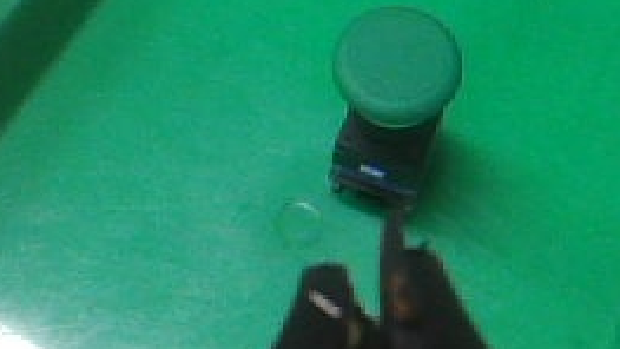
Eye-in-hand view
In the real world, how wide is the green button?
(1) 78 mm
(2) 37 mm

(2)

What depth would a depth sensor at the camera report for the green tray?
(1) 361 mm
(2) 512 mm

(1)

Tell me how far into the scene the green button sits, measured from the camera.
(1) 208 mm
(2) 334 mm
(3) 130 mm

(2)

